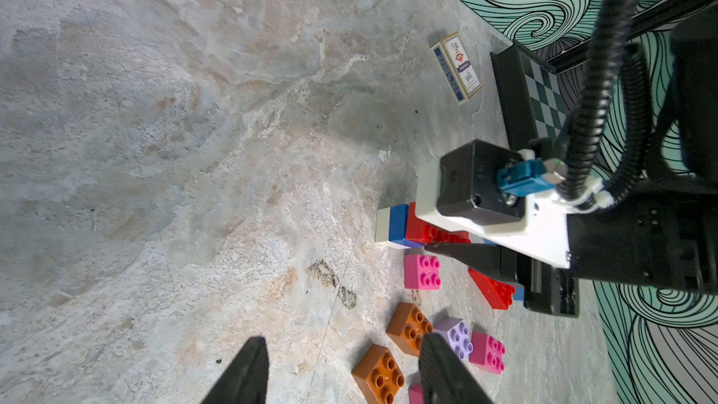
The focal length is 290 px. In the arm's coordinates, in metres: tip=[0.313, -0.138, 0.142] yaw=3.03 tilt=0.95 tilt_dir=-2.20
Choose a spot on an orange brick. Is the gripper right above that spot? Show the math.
Orange brick: at (379, 376)
Where the gripper would land: (230, 313)
Gap right in the image ≈ 0.118 m
Gap up in the image ≈ -0.048 m
Image right, in the arm's axes = (cos(yaw), sin(yaw)) = (cos(3.03), sin(3.03)) = (-0.994, 0.111)
Image up, in the arm's axes = (-sin(yaw), cos(yaw)) = (-0.111, -0.994)
Move = gap right * image right + gap up * image up = 0.118 * (-0.994, 0.111) + (-0.048) * (-0.111, -0.994) = (-0.112, 0.061) m
New position = tip + move = (0.313, -0.138) + (-0.112, 0.061) = (0.201, -0.077) m
Distance to move = sqrt((-0.112)^2 + 0.061^2) = 0.128 m
Lined up (within 0.02 m)? 0.128 >= 0.02, so no
